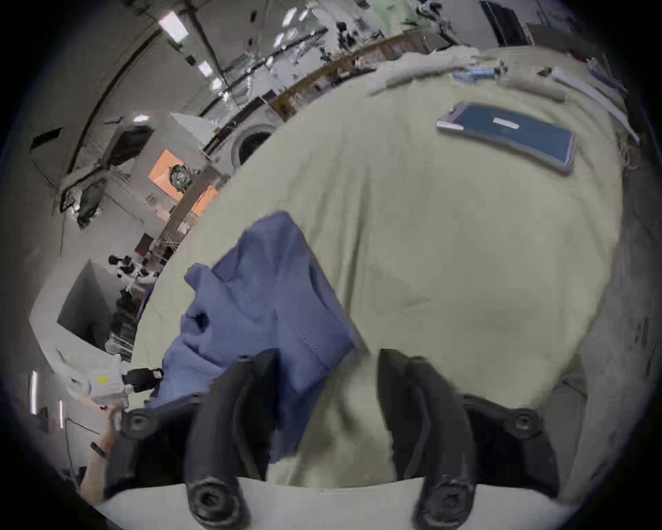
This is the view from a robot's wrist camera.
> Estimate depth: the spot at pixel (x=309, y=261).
Depth: 17.3 centimetres.
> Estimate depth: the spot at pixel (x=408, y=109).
Depth: 22.3 centimetres.
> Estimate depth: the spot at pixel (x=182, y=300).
Depth: 38.3 centimetres.
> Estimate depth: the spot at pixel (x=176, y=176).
Depth: 127.1 centimetres.
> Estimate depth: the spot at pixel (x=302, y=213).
Depth: 23.3 centimetres.
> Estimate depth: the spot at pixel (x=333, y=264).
Depth: 16.7 centimetres.
